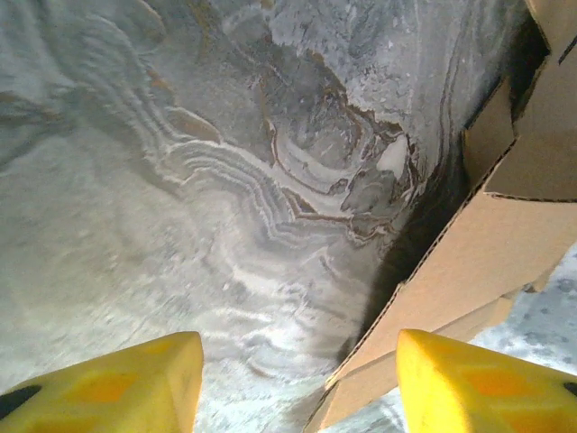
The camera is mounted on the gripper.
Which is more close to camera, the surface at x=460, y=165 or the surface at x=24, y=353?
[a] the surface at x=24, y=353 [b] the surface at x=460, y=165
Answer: a
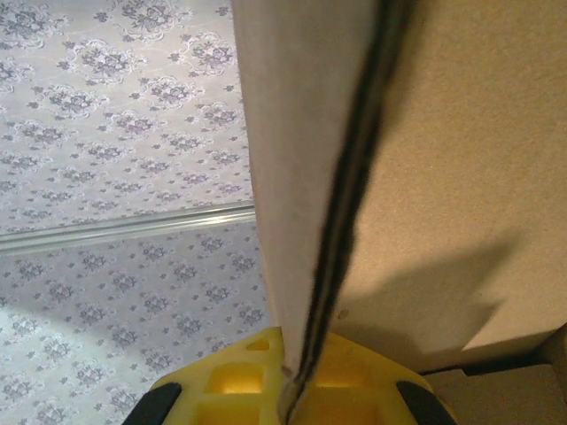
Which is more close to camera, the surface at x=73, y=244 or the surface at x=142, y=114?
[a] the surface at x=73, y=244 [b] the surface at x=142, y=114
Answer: b
